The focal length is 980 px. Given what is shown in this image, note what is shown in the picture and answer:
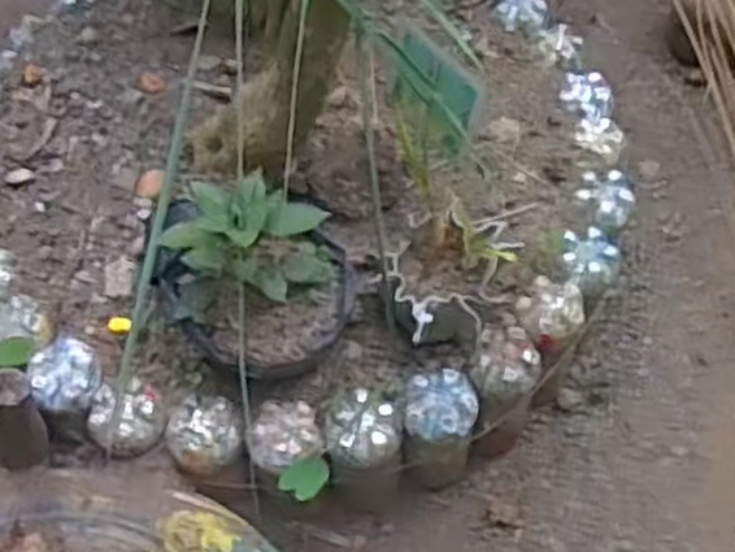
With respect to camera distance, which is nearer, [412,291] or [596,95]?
[412,291]

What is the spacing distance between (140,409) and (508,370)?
42.9 cm

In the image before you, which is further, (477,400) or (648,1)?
(648,1)

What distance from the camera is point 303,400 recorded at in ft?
3.705

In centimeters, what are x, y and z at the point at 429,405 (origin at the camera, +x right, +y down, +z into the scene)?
(7.1, 14.8, 112.0)

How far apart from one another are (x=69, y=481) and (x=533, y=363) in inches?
22.08

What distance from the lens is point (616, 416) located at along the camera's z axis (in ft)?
4.385

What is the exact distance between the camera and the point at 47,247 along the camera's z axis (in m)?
1.260

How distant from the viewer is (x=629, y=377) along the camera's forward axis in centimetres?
135.6

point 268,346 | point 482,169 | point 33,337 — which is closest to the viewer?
point 268,346

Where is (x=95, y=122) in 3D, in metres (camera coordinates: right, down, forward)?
(-0.376, -0.212, 1.359)

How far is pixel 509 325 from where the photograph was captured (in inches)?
46.50

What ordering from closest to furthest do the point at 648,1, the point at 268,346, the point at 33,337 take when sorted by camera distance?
1. the point at 268,346
2. the point at 33,337
3. the point at 648,1

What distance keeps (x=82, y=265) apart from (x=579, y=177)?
65.3cm

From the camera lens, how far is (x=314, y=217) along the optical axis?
1033 millimetres

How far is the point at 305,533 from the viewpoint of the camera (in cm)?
121.8

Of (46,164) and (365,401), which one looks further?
(46,164)

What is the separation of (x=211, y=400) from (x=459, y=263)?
0.328 meters

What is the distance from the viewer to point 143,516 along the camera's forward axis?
1.121 metres

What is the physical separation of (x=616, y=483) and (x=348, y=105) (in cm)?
62.2

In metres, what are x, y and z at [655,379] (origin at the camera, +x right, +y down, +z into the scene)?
(0.398, 0.144, 1.352)

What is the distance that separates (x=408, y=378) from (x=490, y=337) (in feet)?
0.362

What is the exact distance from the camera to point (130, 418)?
1129mm
